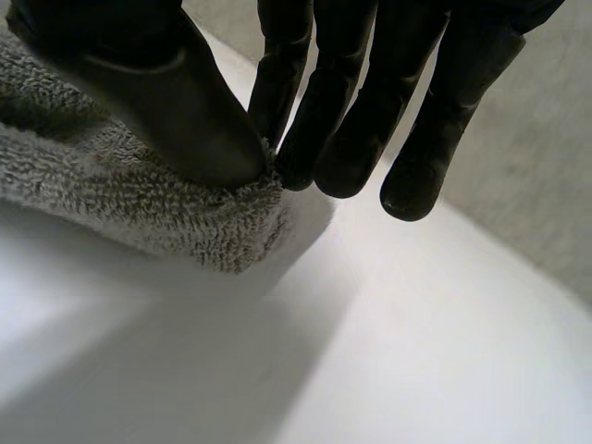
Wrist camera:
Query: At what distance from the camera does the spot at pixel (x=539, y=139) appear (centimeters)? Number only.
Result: 55
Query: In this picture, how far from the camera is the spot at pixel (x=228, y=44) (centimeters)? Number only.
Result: 72
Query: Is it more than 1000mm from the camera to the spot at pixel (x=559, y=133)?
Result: No
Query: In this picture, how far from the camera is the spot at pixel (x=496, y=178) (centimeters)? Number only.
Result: 59
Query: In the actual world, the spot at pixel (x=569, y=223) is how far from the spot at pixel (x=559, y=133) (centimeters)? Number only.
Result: 14
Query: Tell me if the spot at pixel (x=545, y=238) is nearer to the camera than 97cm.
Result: Yes
